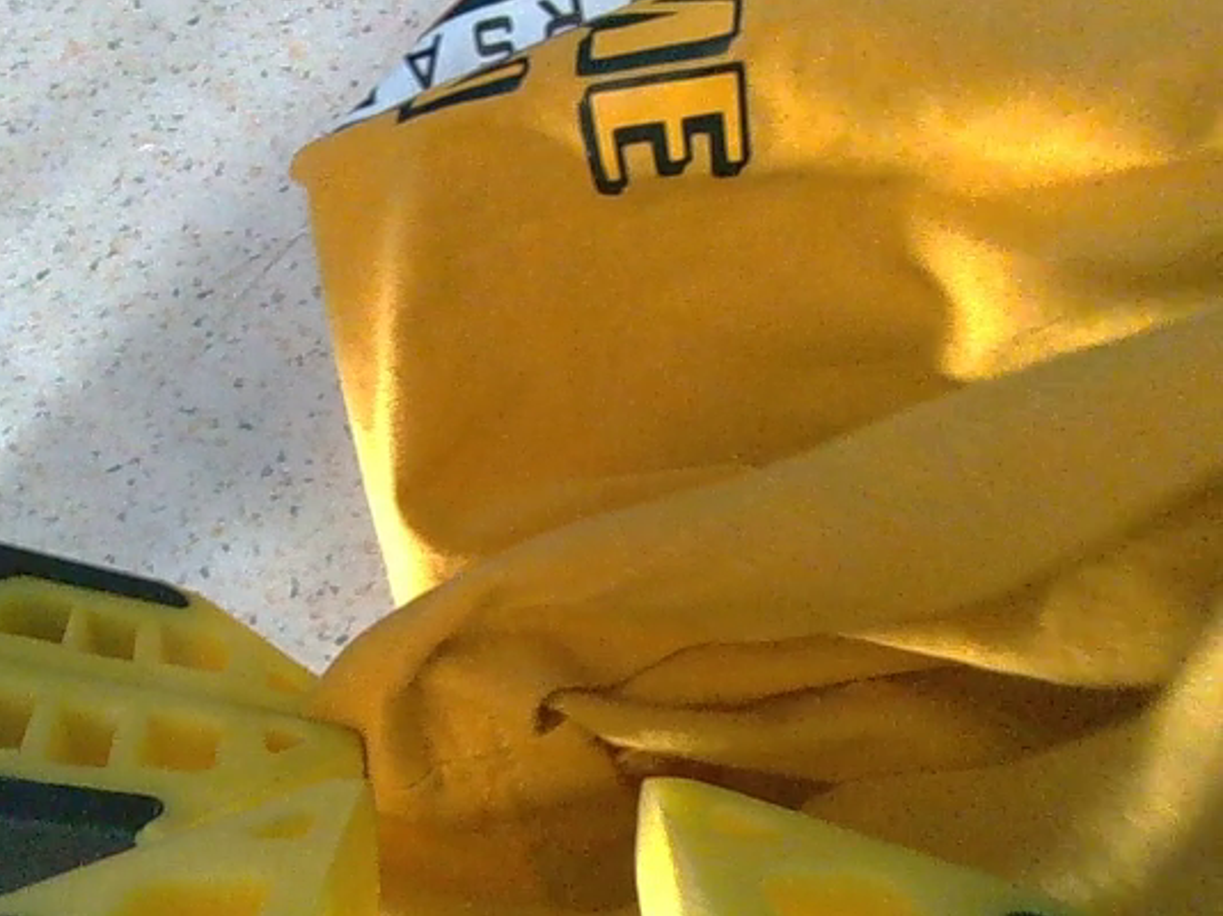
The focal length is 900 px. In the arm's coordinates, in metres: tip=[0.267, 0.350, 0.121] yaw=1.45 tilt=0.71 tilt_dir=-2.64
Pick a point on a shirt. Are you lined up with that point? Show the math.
Shirt: pixel (514, 779)
Where the gripper would land if lowered vertically: (642, 750)
Offset right in the image ≈ -0.019 m
Offset up in the image ≈ -0.005 m
Image right, in the arm's axes = (cos(yaw), sin(yaw)) = (cos(1.45), sin(1.45)) = (0.121, 0.993)
Image up, in the arm's axes = (-sin(yaw), cos(yaw)) = (-0.993, 0.121)
Move = offset right × image right + offset up × image up = -0.019 × (0.121, 0.993) + (-0.005) × (-0.993, 0.121) = (0.003, -0.019) m
Target = tip + move = (0.267, 0.350) + (0.003, -0.019) = (0.270, 0.331) m
Distance to move = √(0.003² + (-0.019)²) = 0.019 m
Lined up (within 0.02 m)? 0.019 < 0.02, so yes
